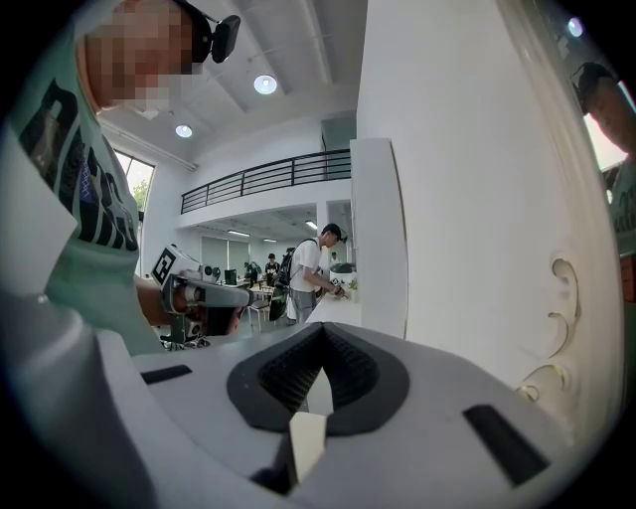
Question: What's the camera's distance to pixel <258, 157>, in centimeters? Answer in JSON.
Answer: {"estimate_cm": 377}

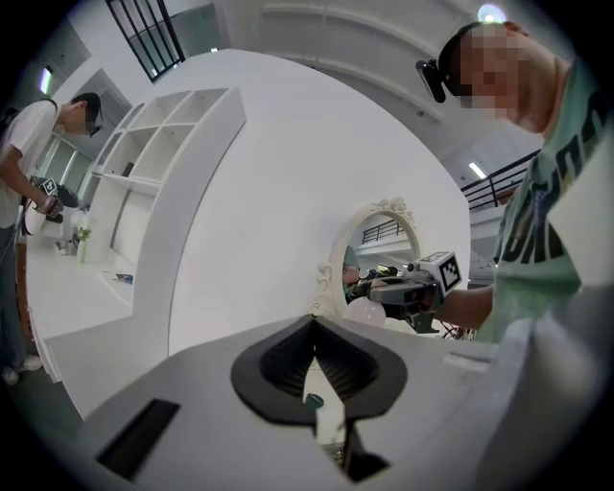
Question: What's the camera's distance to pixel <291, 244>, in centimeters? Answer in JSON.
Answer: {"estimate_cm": 67}

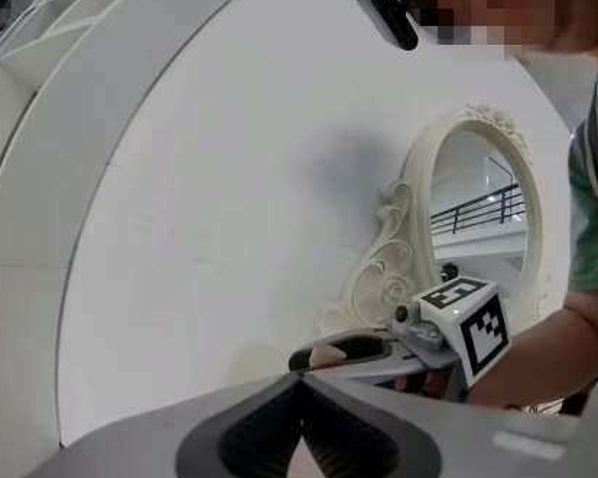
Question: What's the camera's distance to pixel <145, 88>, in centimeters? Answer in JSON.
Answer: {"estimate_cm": 47}

